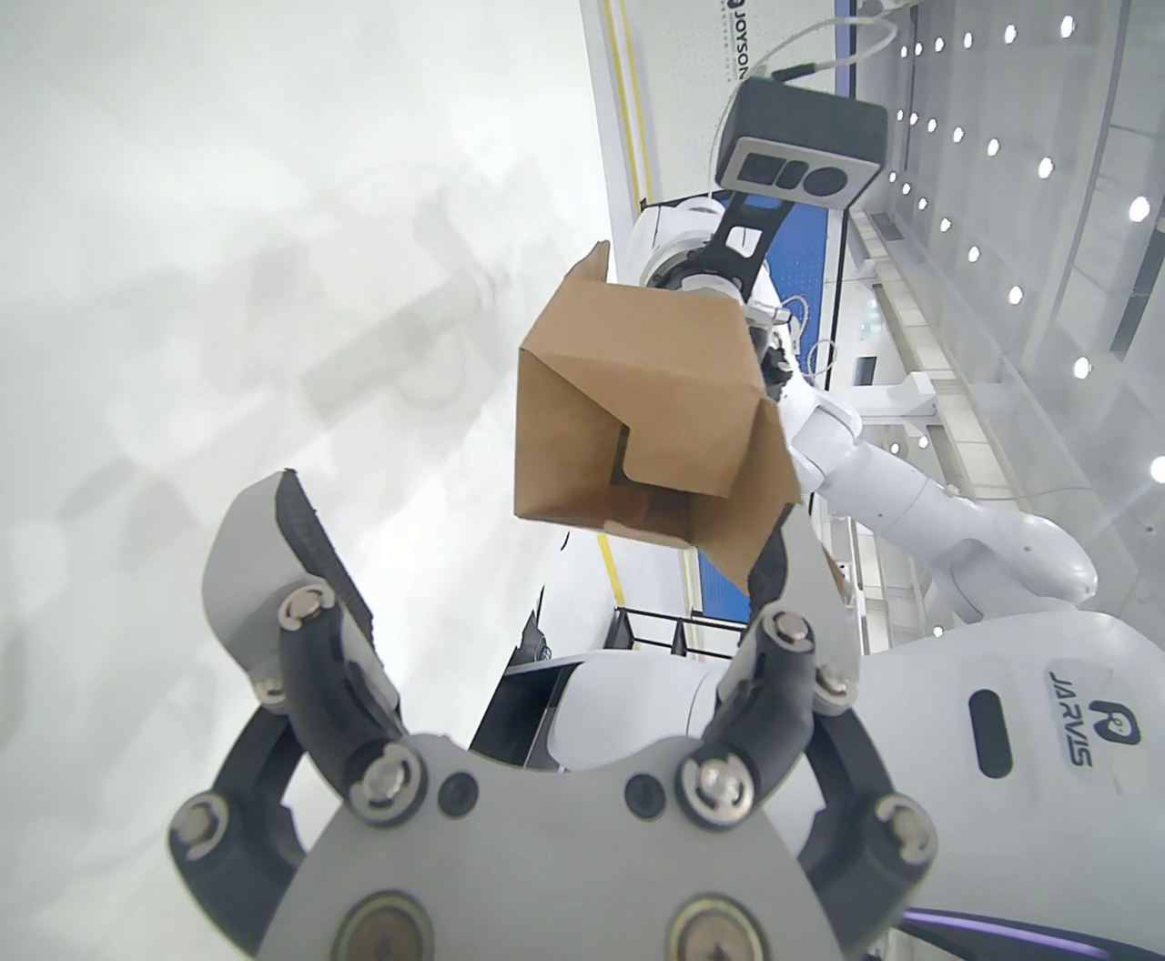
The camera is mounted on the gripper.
> The cardboard at pixel (649, 425) width? A rough figure will do.
9 cm
